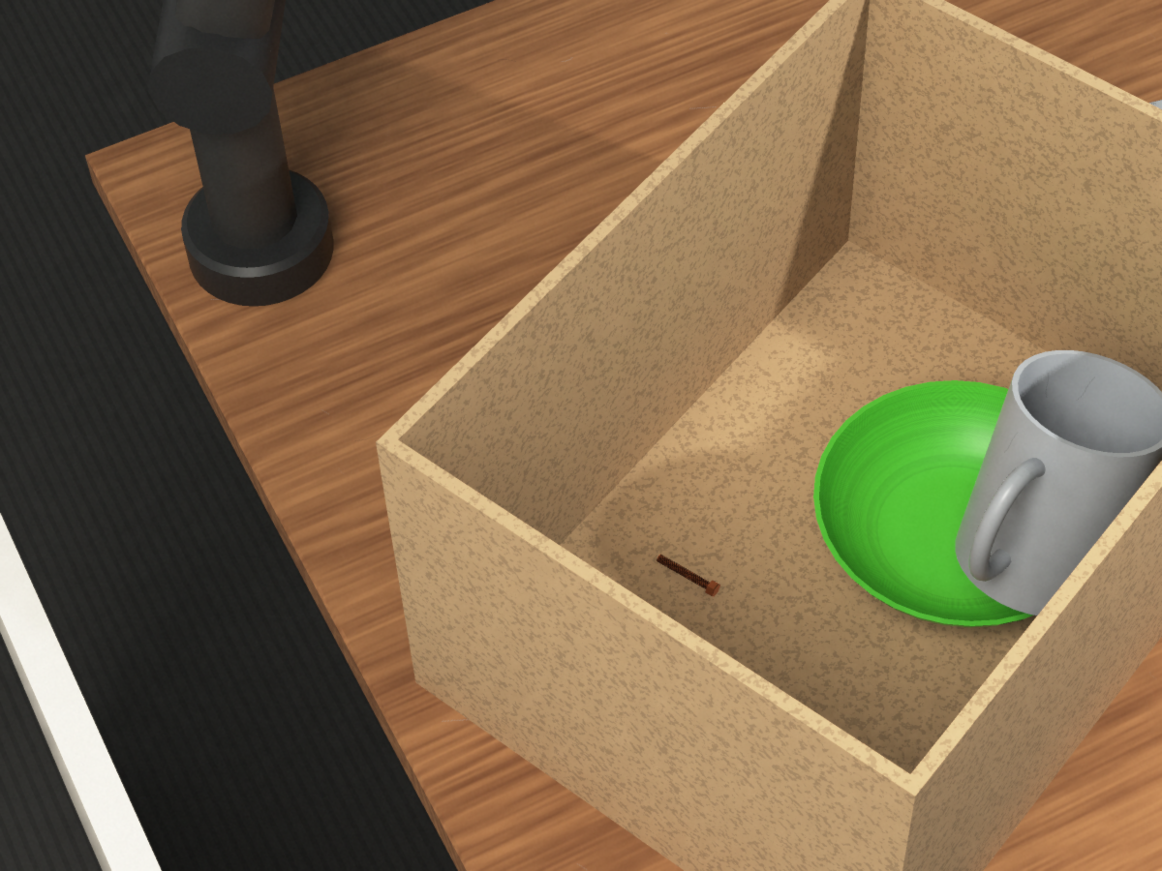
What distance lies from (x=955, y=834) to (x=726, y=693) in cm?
14.4

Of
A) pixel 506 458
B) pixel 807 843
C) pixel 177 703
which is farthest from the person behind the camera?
pixel 177 703

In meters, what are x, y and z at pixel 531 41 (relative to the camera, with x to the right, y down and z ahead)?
(-0.032, -0.257, 1.595)

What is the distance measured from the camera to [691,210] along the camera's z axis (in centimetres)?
127.3

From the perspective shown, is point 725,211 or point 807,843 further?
point 725,211

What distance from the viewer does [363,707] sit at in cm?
213.6

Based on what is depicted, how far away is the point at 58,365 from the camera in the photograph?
237.0 cm

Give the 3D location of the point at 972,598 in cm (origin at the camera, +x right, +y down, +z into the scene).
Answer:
(21.2, 8.8, 132.5)

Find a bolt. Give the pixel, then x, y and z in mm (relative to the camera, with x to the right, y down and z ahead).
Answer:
[689,575], at (60, 76, 1338)

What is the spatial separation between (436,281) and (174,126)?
21.6 centimetres

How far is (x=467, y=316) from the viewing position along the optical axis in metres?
1.46

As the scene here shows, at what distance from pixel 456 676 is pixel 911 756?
0.789 feet

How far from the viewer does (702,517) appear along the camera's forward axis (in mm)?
1367

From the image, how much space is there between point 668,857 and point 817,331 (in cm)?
35.2

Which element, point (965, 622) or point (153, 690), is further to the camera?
point (153, 690)

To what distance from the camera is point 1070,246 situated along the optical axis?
1351 millimetres

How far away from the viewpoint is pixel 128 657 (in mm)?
2174

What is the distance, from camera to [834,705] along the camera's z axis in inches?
50.95
